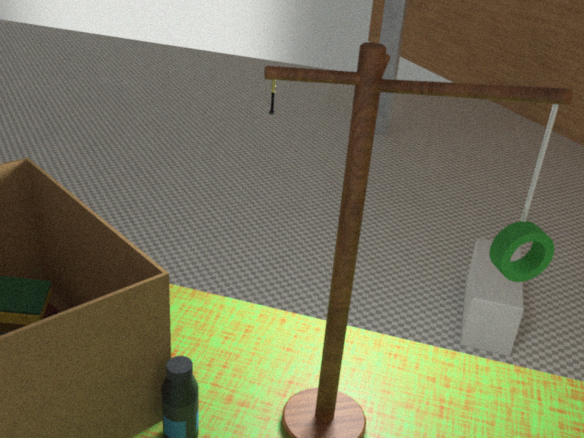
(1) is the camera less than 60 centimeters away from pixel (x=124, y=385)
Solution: No.
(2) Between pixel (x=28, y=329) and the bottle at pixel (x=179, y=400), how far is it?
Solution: About 20.2 centimeters.
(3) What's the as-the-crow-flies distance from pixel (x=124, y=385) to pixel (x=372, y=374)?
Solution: About 35.8 centimeters.
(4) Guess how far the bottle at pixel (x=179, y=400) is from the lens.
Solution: About 74.6 centimeters.
